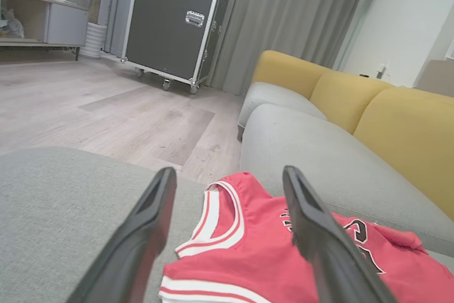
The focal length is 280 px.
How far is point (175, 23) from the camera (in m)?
2.367
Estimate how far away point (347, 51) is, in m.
3.072
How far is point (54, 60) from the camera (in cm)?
233.8
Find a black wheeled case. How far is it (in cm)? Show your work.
Pixel: (177, 13)
Opposite edges: (131, 3), (212, 19)
Size in the image = sqrt((212 - 131)**2 + (19 - 3)**2) = 83 px
Physical size ~ 71.4 cm
Depth = focal length * physical size / size in the image = 280 * 71.4 / 83 = 240.9 cm
